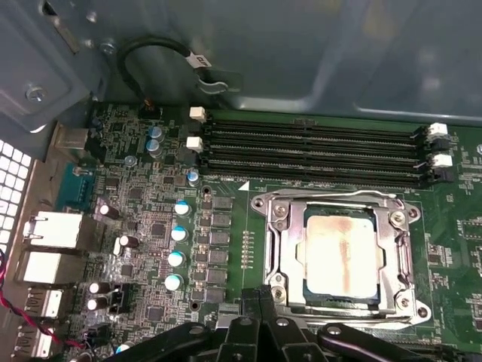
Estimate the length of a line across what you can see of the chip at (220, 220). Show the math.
Real size ≈ 1.1 cm
Edges: (212, 220), (230, 220)
Size in the image = 230 - 212 = 18 px
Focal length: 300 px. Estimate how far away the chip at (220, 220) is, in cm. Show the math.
Depth = focal length × real size / size in the image = 300 × 1.1 / 18 = 18.3 cm
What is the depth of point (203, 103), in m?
0.20
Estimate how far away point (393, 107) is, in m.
0.19
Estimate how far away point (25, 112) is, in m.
0.13
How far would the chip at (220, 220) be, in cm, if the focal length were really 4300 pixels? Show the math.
Depth = focal length × real size / size in the image = 4300 × 1.1 / 18 = 262.8 cm
